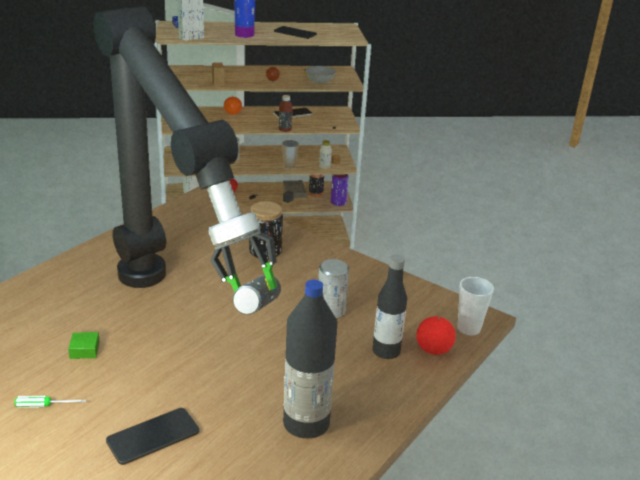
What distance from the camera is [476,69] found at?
4.766m

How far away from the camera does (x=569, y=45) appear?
15.642ft

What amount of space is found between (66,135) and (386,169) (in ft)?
5.846

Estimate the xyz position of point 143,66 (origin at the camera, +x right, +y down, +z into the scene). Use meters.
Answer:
(-0.334, -0.329, 1.490)

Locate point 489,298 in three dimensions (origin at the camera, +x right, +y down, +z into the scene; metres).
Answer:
(0.363, 0.125, 1.686)

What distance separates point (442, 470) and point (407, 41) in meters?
2.904

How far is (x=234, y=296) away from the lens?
54.87 inches

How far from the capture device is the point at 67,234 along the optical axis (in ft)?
11.369

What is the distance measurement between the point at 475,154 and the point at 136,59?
10.436 feet

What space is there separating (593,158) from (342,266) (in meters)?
3.173

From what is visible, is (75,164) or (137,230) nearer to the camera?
(137,230)

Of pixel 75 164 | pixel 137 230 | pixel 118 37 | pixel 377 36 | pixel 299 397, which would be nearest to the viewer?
pixel 299 397

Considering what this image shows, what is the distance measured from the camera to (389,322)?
160.1 cm

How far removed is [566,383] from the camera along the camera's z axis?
2775 mm

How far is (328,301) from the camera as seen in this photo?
1732 millimetres

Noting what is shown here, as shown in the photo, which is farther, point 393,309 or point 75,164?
point 75,164

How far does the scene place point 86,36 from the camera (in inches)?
171.31
